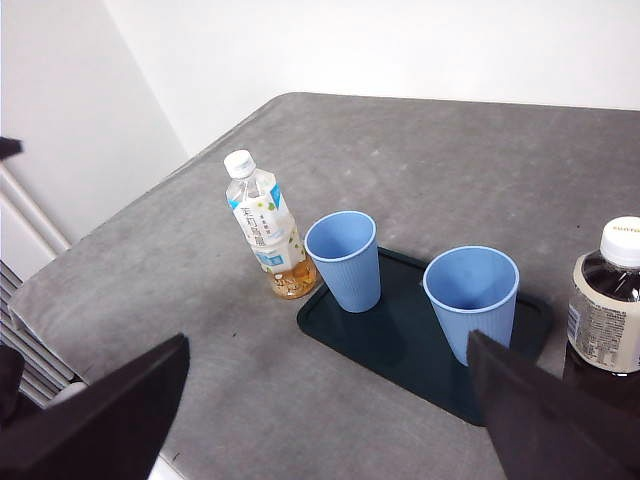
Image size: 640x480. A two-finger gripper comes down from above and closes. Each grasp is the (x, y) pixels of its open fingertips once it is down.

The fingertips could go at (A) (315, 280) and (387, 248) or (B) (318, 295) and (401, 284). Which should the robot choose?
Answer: A

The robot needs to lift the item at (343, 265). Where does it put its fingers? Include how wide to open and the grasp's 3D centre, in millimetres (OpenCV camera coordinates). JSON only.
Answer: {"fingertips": [[308, 264], [382, 239]], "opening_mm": 90, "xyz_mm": [20, 16, 520]}

